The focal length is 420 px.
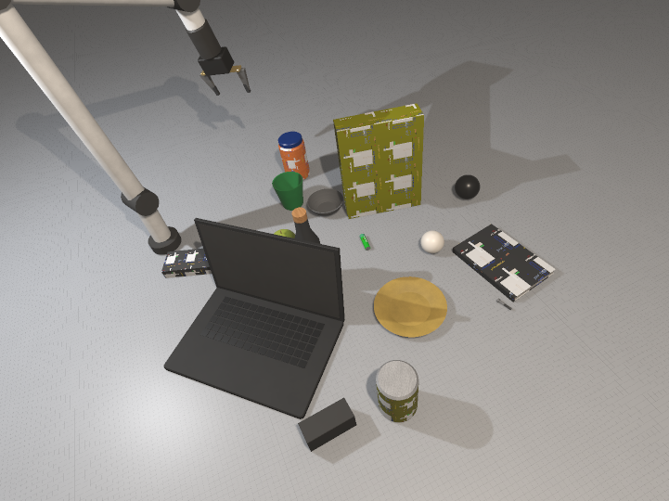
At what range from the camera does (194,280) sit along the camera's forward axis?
1.091 meters

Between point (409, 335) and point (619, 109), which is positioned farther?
point (619, 109)

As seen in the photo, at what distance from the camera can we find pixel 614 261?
38.37 inches

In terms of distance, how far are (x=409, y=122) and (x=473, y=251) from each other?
0.343m

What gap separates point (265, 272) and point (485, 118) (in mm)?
956

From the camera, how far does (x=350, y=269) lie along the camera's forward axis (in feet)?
3.455

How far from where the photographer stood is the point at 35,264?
1.205 m

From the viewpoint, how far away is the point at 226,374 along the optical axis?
0.889m

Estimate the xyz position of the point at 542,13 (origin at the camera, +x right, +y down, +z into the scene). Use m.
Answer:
(0.948, -1.082, 1.924)

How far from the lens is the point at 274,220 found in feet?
3.964

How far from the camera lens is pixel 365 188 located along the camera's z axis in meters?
1.103

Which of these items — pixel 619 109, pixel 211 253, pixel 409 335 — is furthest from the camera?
pixel 619 109

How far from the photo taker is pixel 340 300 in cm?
89.8

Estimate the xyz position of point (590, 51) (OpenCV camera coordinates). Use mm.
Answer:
(993, -772, 1637)

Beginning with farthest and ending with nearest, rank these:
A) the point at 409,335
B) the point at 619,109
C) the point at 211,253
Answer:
the point at 619,109, the point at 211,253, the point at 409,335

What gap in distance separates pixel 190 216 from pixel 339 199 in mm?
449

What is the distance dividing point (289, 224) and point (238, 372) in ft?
1.475

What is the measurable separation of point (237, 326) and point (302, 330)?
0.509 feet

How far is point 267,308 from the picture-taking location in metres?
0.988

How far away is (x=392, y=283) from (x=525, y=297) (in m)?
0.295

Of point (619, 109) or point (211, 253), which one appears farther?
point (619, 109)

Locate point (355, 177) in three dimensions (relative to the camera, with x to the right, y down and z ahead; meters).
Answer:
(0.054, -0.185, 1.072)
